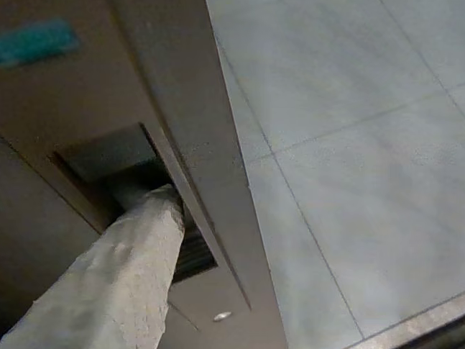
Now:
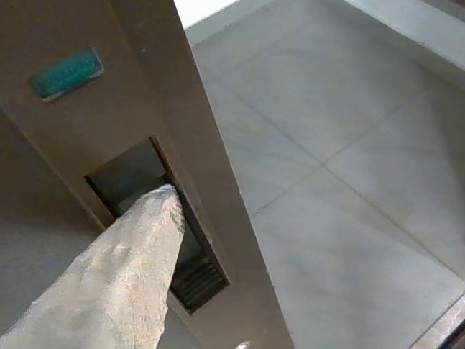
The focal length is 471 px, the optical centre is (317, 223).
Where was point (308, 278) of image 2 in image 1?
[405, 192]
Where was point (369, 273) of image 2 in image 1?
[462, 205]
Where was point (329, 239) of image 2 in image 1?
[434, 162]
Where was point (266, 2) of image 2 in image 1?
out of view
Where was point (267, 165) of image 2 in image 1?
[392, 75]
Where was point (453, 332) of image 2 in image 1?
out of view
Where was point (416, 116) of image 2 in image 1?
out of view
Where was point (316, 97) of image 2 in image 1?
[456, 22]
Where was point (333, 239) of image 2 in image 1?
[438, 164]
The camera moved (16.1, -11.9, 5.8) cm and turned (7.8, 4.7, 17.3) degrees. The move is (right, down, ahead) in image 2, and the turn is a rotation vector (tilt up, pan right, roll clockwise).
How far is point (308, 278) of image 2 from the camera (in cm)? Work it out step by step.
Same point in image 1: (405, 192)
Lens distortion: small
Without the rotation = (405, 192) rotated by (-7.8, -4.7, -17.3) degrees = (362, 237)
Shift in x = 362 - 308 = 54 px
Pixels from centre = 362 - 317 = 45 px
Depth = (focal length * move right - pixels from centre * move ahead) / shift = (471 * 16.1 - 45 * 5.8) / 54 = (7583.1 - 261) / 54 = 7322.1 / 54 = 135.6 cm
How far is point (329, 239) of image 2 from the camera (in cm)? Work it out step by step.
Same point in image 1: (434, 162)
Lens distortion: small
Without the rotation = (434, 162) rotated by (-7.8, -4.7, -17.3) degrees = (380, 201)
Shift in x = 380 - 329 = 51 px
Pixels from centre = 380 - 317 = 63 px
Depth = (focal length * move right - pixels from centre * move ahead) / shift = (471 * 16.1 - 63 * 5.8) / 51 = (7583.1 - 365.4) / 51 = 7217.7 / 51 = 141.5 cm
